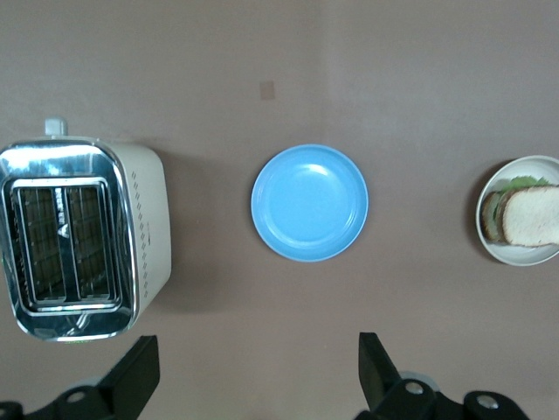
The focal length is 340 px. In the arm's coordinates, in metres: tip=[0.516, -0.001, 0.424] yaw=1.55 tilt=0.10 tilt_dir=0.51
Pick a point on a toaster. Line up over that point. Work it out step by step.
Toaster: at (86, 232)
Spot straight below the gripper: (264, 208)
Error right in the image: about -0.225 m
Error up in the image: about -0.003 m
Image right, in the arm's axes = (cos(yaw), sin(yaw)) = (cos(1.55), sin(1.55)) = (0.021, 1.000)
Image up, in the arm's axes = (-sin(yaw), cos(yaw)) = (-1.000, 0.021)
Move = error right * image right + error up * image up = -0.225 * (0.021, 1.000) + (-0.003) * (-1.000, 0.021) = (-0.002, -0.225) m
Target = tip + move = (0.516, -0.001) + (-0.002, -0.225) = (0.514, -0.226) m
Length of the move = sqrt((-0.002)^2 + (-0.225)^2) = 0.225 m
Already lined up (within 0.02 m)? 0.225 >= 0.02, so no
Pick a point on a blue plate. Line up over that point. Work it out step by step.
Blue plate: at (309, 203)
Spot straight below the gripper: (264, 208)
Error right in the image: about 0.078 m
Error up in the image: about 0.006 m
Image right, in the arm's axes = (cos(yaw), sin(yaw)) = (cos(1.55), sin(1.55)) = (0.021, 1.000)
Image up, in the arm's axes = (-sin(yaw), cos(yaw)) = (-1.000, 0.021)
Move = error right * image right + error up * image up = 0.078 * (0.021, 1.000) + 0.006 * (-1.000, 0.021) = (-0.004, 0.078) m
Target = tip + move = (0.516, -0.001) + (-0.004, 0.078) = (0.512, 0.077) m
Length of the move = sqrt((-0.004)^2 + 0.078^2) = 0.078 m
Already lined up (within 0.02 m)? 0.078 >= 0.02, so no
